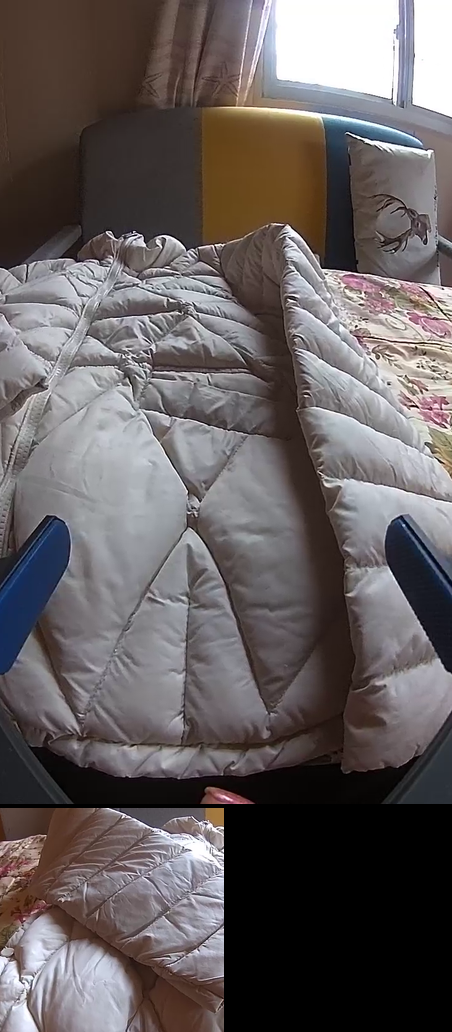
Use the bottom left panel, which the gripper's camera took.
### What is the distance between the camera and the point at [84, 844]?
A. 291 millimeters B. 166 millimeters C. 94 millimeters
A.

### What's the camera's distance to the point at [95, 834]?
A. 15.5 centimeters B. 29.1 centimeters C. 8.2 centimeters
B.

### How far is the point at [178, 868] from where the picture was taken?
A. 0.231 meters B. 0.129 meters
A.

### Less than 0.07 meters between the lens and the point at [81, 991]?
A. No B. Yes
A.

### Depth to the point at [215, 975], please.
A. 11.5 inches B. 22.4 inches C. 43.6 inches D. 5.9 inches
D.

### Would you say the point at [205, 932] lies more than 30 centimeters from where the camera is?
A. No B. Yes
A.

